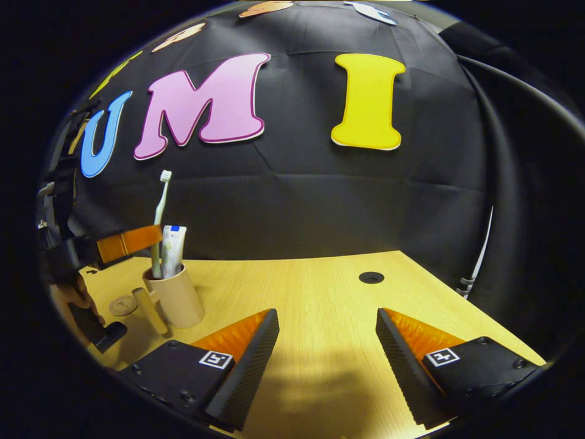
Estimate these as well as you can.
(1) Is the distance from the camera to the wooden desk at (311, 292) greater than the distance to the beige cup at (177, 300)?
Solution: yep
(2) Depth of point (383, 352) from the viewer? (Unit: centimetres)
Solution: approx. 15.7 cm
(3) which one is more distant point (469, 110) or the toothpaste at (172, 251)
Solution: point (469, 110)
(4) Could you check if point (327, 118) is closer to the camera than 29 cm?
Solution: nope
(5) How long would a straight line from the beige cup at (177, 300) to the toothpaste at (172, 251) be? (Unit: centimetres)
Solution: approx. 8.8 cm
